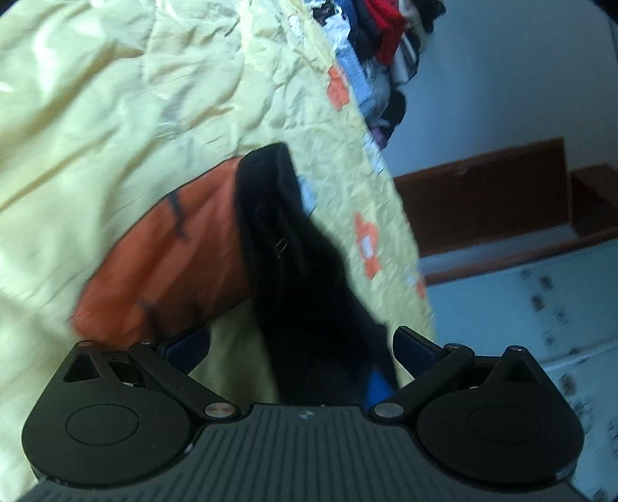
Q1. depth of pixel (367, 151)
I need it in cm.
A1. 56.6 centimetres, roughly.

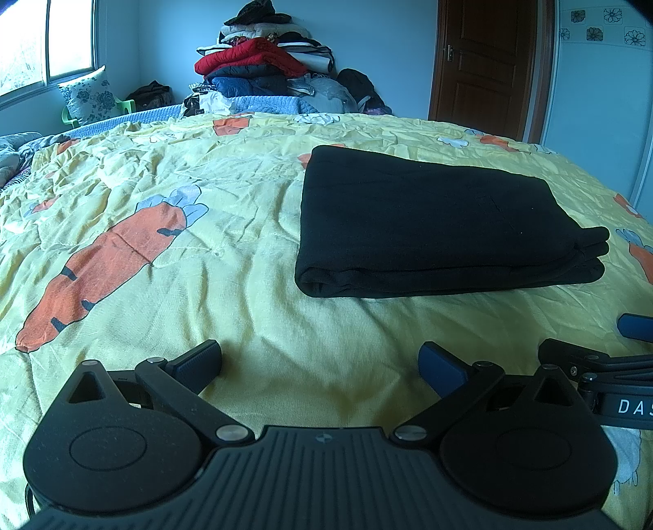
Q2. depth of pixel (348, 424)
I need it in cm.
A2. 11.3 centimetres, roughly.

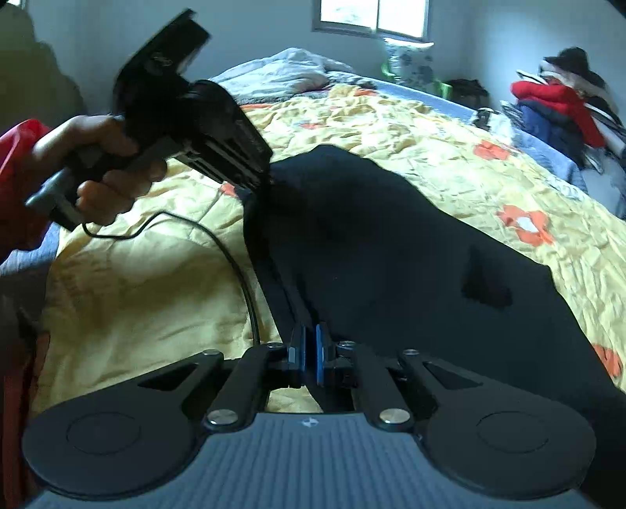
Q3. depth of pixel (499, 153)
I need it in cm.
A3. 50.0 centimetres, roughly.

